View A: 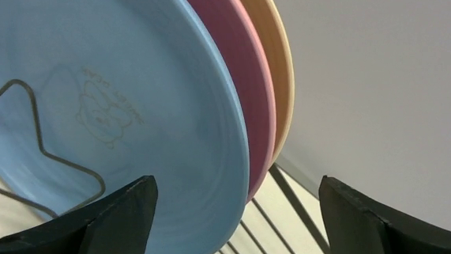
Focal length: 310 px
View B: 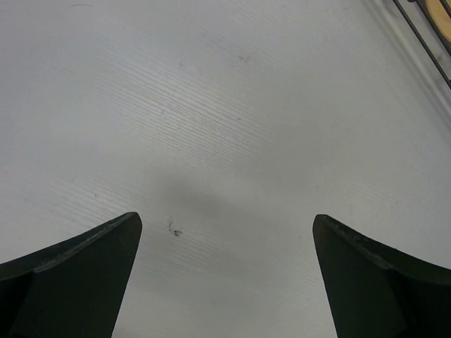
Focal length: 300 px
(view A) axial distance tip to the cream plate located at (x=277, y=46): 5 centimeters
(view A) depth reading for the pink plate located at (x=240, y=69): 13 centimeters
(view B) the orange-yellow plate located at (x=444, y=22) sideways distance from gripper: right: 22 centimeters
